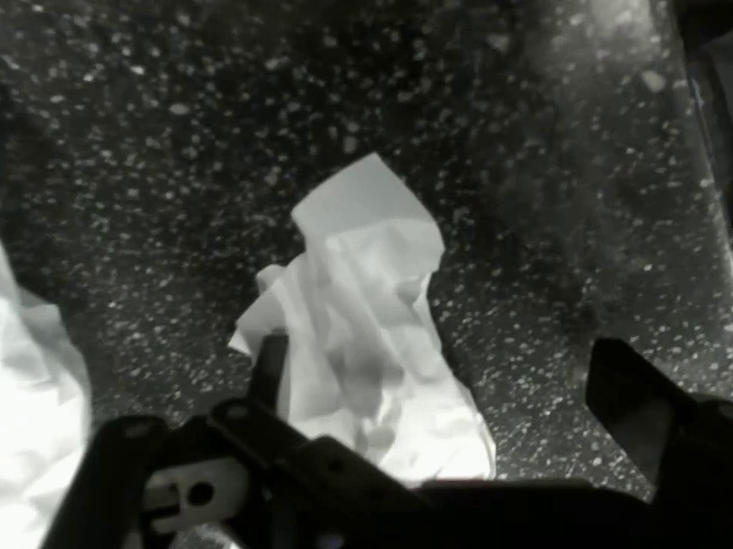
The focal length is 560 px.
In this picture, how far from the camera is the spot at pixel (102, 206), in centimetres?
15.0 cm from the camera.
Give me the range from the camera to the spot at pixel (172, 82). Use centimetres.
Around 12.4 cm.
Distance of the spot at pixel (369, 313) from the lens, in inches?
Estimated at 6.2 in.
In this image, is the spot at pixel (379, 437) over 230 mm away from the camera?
no
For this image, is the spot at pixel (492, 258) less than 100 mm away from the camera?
no
